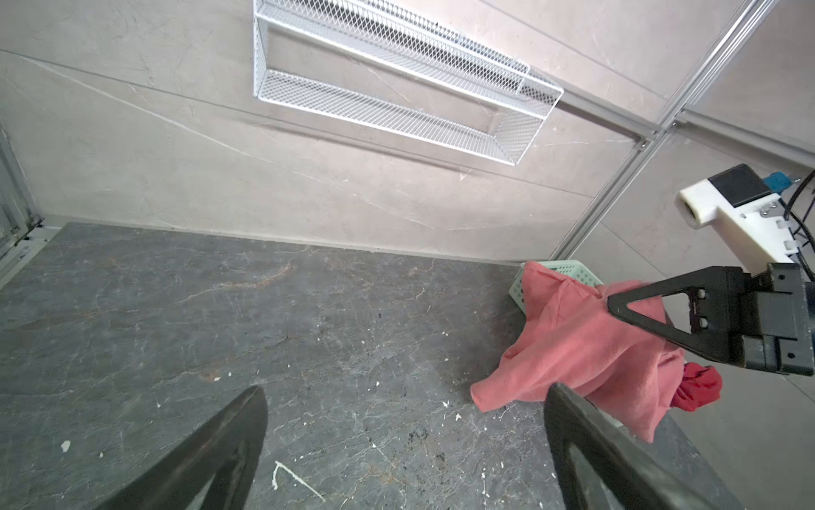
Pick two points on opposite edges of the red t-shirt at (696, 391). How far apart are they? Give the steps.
Real size ≈ 7.1 cm
Edge pixels: (692, 411), (703, 367)
Size in the image = √((703 - 692)² + (411 - 367)²) = 45 px
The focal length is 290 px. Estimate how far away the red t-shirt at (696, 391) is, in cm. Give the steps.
Distance from the camera = focal length × real size / size in the image = 290 × 7.1 / 45 = 45.8 cm
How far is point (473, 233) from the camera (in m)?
0.759
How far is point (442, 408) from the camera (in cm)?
43.9
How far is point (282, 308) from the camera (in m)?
0.476
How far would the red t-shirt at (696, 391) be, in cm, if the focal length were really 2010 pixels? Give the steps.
Distance from the camera = focal length × real size / size in the image = 2010 × 7.1 / 45 = 317.1 cm
